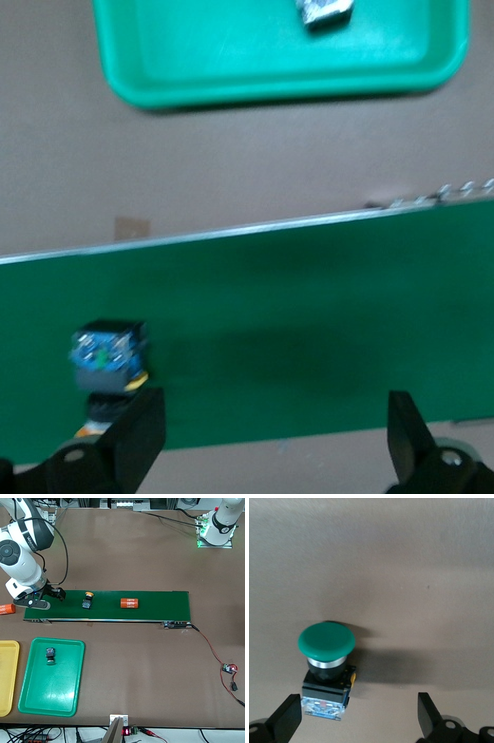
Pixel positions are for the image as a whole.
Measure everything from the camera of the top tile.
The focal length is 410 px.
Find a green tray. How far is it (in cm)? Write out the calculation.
Pixel: (179, 63)
Opposite edges: (99, 54), (466, 54)
Size in the image = 466 − 99 = 367 px
Actual size ≈ 25.3 cm
Depth = focal length × actual size ÷ size in the image = 410 × 25.3 ÷ 367 = 28.3 cm
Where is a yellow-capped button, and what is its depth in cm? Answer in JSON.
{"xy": [104, 359], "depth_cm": 25.7}
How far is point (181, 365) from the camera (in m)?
0.275
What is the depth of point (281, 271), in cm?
26.1
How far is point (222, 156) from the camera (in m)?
0.316
